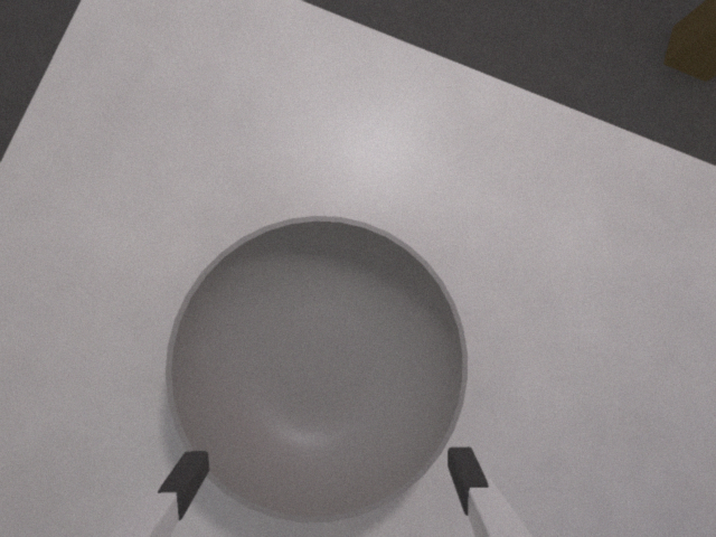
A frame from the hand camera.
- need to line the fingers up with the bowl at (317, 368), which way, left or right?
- left
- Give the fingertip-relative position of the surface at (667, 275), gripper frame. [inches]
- right by 9.0 in, up by 1.2 in, forward by 6.4 in
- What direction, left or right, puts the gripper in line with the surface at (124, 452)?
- left
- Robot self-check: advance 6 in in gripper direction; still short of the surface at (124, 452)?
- no
